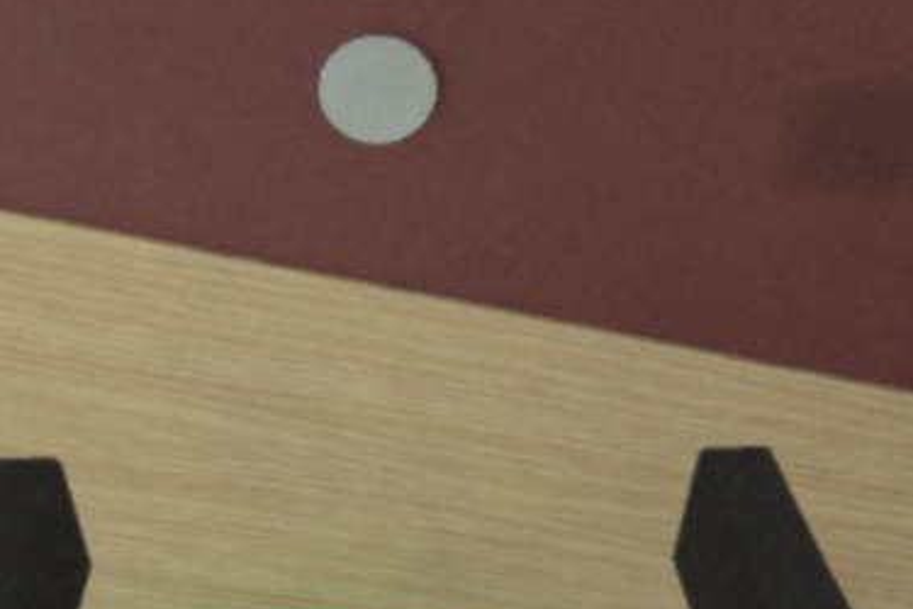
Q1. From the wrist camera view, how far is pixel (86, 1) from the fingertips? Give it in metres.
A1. My estimate: 0.125 metres.

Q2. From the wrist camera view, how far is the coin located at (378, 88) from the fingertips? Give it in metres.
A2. My estimate: 0.102 metres.

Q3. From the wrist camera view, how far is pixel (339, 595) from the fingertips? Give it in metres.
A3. My estimate: 0.193 metres.

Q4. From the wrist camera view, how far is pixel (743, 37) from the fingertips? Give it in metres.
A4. My estimate: 0.132 metres.

